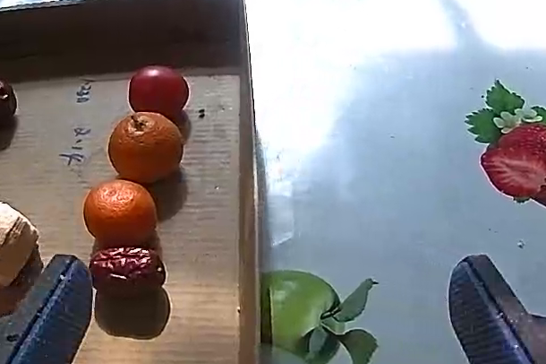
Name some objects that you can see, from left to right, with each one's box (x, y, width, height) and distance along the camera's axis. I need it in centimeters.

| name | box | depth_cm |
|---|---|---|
| orange tangerine | [82, 179, 75, 67] | 21.8 |
| dried red date | [90, 247, 76, 50] | 20.5 |
| orange tangerine | [107, 111, 77, 73] | 24.6 |
| red round fruit | [129, 65, 60, 54] | 28.2 |

